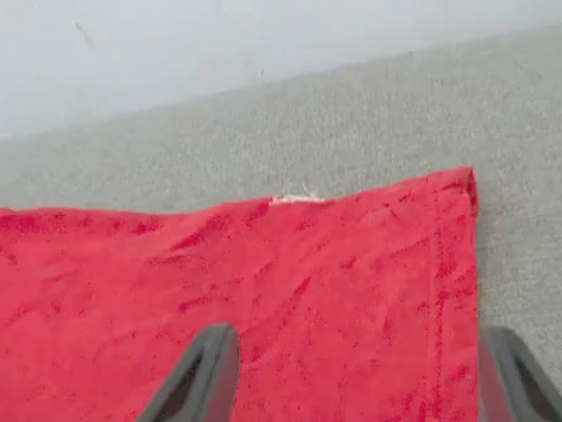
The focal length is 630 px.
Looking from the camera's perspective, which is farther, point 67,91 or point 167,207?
point 67,91

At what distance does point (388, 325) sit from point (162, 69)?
0.376 metres

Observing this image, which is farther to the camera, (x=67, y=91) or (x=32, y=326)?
(x=67, y=91)

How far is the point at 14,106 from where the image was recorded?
0.572 meters

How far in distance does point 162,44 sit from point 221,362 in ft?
1.514

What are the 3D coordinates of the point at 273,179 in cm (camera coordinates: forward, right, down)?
(30.8, -0.3, -1.5)

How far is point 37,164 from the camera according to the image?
396mm

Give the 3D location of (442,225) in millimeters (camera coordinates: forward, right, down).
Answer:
(245, 64, 6)

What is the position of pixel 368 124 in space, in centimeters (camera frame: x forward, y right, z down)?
(32.3, 4.5, -4.4)

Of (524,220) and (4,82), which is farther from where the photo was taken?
(4,82)

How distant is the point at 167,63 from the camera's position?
535mm

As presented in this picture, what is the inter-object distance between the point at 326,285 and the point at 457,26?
33.0 centimetres

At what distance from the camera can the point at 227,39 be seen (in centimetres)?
51.7

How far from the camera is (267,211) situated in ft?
0.939

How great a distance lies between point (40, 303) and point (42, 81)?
0.324m

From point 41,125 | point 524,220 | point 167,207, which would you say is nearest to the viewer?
point 524,220

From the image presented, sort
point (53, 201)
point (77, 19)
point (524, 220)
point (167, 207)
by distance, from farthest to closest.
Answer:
point (77, 19) > point (53, 201) > point (167, 207) > point (524, 220)

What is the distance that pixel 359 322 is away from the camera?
228mm

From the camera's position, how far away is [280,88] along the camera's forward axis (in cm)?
38.9

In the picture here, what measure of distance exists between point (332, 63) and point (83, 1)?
0.631 ft

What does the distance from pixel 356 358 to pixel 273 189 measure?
10.8 centimetres

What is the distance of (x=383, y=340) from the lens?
0.722 feet

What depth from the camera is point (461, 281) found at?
0.225 meters
